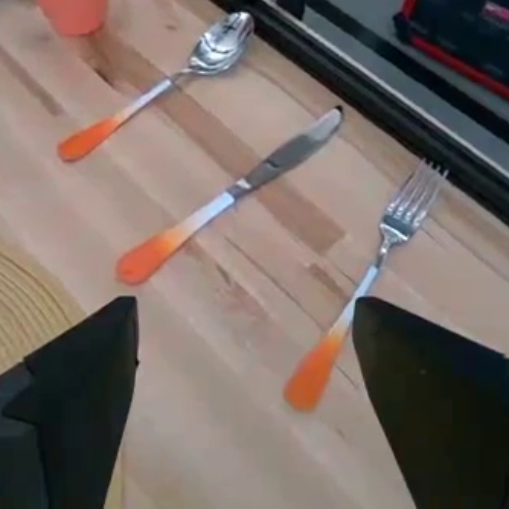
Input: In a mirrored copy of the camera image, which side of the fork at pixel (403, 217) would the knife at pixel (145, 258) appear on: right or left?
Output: right
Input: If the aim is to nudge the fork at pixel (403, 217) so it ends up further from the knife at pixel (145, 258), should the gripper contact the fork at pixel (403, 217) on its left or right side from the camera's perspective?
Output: left
